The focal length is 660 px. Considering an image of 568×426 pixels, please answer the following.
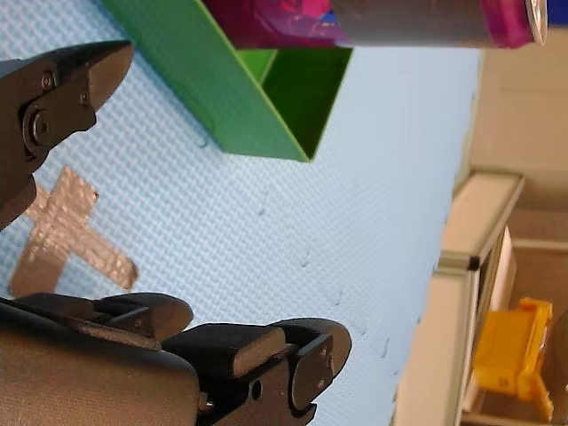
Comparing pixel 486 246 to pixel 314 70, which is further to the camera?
pixel 486 246

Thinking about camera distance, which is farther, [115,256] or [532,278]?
[532,278]

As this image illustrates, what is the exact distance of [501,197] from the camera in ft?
5.152

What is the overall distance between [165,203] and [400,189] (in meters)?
0.254

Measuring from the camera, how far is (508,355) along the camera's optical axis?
52.42 inches

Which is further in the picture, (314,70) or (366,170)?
(366,170)

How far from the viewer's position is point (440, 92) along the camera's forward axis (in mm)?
531

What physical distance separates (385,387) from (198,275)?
0.283 meters

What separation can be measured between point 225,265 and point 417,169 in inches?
9.83

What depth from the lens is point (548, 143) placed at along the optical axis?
1.690 metres

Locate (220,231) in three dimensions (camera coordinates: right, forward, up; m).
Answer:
(-0.017, 0.290, -0.019)

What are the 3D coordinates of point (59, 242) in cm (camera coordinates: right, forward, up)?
(-6.9, 21.4, -1.9)

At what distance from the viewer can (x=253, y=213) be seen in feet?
1.020

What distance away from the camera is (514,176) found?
5.603 feet

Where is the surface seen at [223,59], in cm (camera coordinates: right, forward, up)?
(-1.3, 22.0, 4.5)

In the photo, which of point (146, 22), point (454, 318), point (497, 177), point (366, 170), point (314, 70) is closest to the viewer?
point (146, 22)

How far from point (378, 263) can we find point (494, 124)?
151.3 cm

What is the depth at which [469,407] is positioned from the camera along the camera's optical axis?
1.422m

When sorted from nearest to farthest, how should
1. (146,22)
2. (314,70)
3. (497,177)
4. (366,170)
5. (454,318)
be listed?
(146,22) → (314,70) → (366,170) → (454,318) → (497,177)

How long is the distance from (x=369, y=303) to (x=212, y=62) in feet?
0.878

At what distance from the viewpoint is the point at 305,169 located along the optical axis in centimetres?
34.9

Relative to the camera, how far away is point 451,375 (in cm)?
126.6

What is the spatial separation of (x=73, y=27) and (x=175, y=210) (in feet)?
0.296
